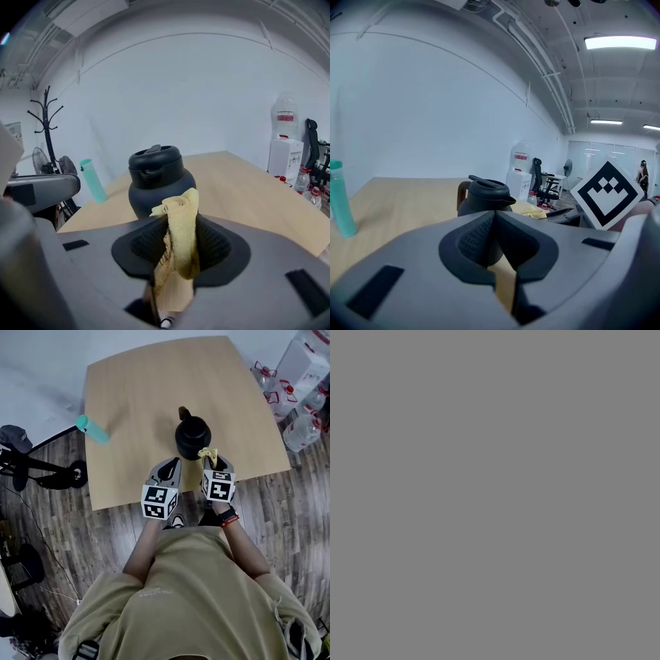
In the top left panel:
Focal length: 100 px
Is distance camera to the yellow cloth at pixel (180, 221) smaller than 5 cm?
No.
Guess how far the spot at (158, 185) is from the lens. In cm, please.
14 cm.
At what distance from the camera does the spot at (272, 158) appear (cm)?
77 cm.
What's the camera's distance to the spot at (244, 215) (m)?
0.21 m.
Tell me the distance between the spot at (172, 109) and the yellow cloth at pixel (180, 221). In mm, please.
1029 mm.
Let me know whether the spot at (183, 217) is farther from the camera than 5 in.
No.
